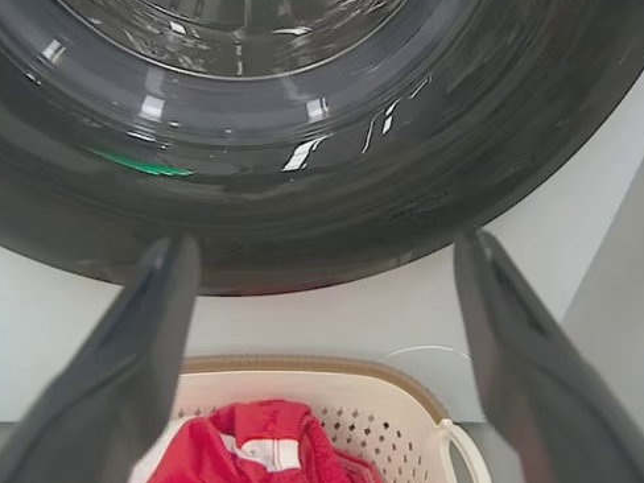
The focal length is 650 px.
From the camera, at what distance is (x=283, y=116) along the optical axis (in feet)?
1.31

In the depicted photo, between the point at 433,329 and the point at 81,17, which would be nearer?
the point at 81,17

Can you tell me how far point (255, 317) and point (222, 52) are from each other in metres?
0.20

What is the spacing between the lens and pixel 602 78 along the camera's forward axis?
1.096ft

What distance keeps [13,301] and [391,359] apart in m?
0.29

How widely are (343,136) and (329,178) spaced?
0.091 ft

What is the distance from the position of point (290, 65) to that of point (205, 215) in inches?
4.11

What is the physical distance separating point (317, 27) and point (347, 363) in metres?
0.25

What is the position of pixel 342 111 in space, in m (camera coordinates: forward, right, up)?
(0.391, 0.013, 0.080)

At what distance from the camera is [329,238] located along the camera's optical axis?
393 mm

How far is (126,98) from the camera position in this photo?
1.256 feet

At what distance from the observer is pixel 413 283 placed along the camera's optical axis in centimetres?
48.0

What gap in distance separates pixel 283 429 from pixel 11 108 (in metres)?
0.27

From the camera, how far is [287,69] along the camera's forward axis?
1.261 ft

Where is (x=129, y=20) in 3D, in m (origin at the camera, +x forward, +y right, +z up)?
(0.367, -0.114, 0.130)

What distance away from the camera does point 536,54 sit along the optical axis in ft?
1.09

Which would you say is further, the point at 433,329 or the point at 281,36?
the point at 433,329

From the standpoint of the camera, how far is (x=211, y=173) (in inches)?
14.92

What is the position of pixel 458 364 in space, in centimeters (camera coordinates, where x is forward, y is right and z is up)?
(55.1, 11.4, -10.1)

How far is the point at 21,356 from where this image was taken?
0.51 m
